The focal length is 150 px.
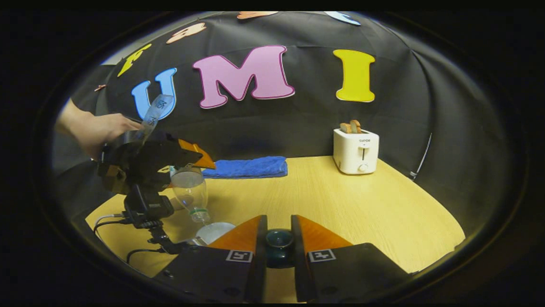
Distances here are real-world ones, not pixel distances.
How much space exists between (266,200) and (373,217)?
27.3 centimetres

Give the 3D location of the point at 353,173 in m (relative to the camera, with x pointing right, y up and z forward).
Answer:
(0.261, -0.067, 0.410)

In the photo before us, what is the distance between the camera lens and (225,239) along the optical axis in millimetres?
83

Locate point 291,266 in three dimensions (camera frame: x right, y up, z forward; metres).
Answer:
(0.014, -0.098, 0.076)

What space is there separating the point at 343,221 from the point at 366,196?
11.9 cm

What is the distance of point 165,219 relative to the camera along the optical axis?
275 mm

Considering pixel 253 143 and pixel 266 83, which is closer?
pixel 266 83

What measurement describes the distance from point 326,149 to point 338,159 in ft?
0.415

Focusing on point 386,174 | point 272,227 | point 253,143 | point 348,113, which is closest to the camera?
point 272,227

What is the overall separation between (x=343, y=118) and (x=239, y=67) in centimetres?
45.2

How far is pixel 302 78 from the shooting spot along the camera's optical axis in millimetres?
431

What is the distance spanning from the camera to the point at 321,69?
0.402m

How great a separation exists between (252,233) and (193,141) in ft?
2.098

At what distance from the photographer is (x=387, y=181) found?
1.120 ft

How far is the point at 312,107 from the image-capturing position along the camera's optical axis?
495 mm

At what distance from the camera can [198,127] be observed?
56.7cm

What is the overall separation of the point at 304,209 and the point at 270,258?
0.237 m

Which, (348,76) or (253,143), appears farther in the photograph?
(253,143)

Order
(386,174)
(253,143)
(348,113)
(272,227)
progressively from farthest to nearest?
(253,143)
(348,113)
(386,174)
(272,227)

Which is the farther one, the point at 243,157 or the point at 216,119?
the point at 243,157

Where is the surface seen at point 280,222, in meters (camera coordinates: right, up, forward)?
(0.015, -0.161, 0.267)

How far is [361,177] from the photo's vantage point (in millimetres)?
395

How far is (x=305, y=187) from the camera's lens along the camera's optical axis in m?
0.390
